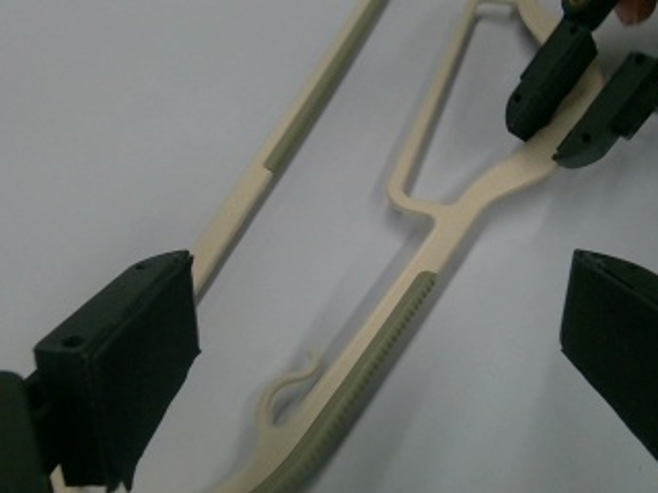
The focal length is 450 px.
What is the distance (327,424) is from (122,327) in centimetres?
8.3

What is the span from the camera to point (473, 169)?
0.187 m

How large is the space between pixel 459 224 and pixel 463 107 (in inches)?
2.73

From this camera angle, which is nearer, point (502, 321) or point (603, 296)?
point (603, 296)

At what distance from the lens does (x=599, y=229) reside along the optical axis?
0.554 ft

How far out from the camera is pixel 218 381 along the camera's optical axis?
0.468 ft

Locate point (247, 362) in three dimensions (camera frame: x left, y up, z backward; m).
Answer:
(0.026, -0.038, -0.146)

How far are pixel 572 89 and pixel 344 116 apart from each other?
0.095 metres

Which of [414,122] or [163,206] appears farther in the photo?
[414,122]

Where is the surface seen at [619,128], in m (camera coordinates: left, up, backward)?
(-0.096, 0.039, -0.146)

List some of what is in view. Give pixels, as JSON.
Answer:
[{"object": "hanger", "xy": [443, 218]}]

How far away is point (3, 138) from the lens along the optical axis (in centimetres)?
20.7

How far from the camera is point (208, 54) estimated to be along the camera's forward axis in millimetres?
236

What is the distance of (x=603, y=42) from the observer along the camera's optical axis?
22.7 cm

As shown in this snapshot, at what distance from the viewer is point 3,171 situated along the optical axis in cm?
19.6

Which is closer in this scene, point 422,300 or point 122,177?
point 422,300

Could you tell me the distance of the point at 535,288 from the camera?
156 mm

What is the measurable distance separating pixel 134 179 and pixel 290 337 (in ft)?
0.330
